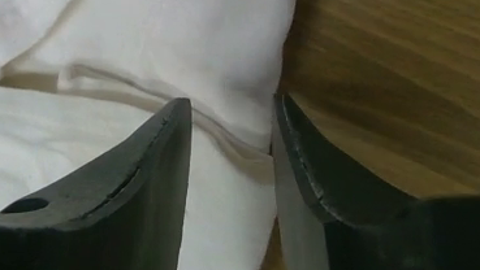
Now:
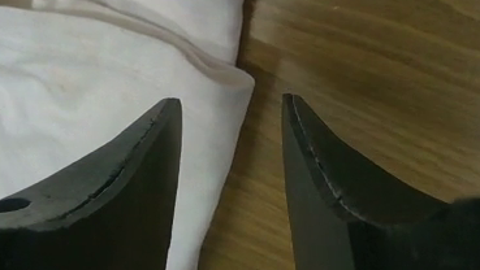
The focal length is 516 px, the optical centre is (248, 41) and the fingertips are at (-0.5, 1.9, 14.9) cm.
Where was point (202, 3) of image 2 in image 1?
[234, 88]
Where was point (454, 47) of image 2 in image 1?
[470, 150]
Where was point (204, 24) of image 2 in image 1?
[236, 109]
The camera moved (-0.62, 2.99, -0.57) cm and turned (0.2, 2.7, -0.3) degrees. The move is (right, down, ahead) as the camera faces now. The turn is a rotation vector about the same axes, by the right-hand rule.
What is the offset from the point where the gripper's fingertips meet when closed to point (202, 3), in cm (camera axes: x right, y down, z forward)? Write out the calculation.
Match in image 1: (234, 88)
Lens distortion: small
With the camera's turn undone = (234, 88) rotated by (-0.2, -2.7, 0.3) degrees = (209, 90)
Parallax in y = 90 − 3 = 87 px
Pixels from centre = 90 − 41 = 49 px
Depth = (focal length × move down − pixels from centre × move ahead) ÷ parallax = (516 × 2.99 − 49 × (-0.57)) ÷ 87 = (1542.84 − (-27.93)) ÷ 87 = 1570.77 ÷ 87 = 18.1 cm
Right of the camera = (x − centre x) × depth ÷ focal length = (202 − 248) × 18.1 ÷ 516 = -1.6 cm
Down from the camera = (y − centre y) × depth ÷ focal length = (3 − 41) × 18.1 ÷ 516 = -1.3 cm
Offset = (right, down, depth) − fingertips = (-1.6, -1.3, 18.1) − (-0.5, 1.9, 14.9) = (-1.1, -3.2, 3.2) cm
Would closing now pinch that exact spot? no
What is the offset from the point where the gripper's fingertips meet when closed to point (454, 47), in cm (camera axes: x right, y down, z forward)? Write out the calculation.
Match in image 1: (470, 150)
Lens distortion: small
With the camera's turn undone = (470, 150) rotated by (-0.2, -2.7, 0.3) degrees = (441, 151)
Parallax in y = 151 − 47 = 104 px
Pixels from centre = 151 − 41 = 110 px
Depth = (focal length × move down − pixels from centre × move ahead) ÷ parallax = (516 × 2.99 − 110 × (-0.57)) ÷ 104 = (1542.84 − (-62.7)) ÷ 104 = 1605.54 ÷ 104 = 15.4 cm
Right of the camera = (x − centre x) × depth ÷ focal length = (454 − 248) × 15.4 ÷ 516 = 6.1 cm
Down from the camera = (y − centre y) × depth ÷ focal length = (47 − 41) × 15.4 ÷ 516 = 0.2 cm
Offset = (right, down, depth) − fingertips = (6.1, 0.2, 15.4) − (-0.5, 1.9, 14.9) = (6.6, -1.7, 0.5) cm
Would closing now pinch that exact spot? no
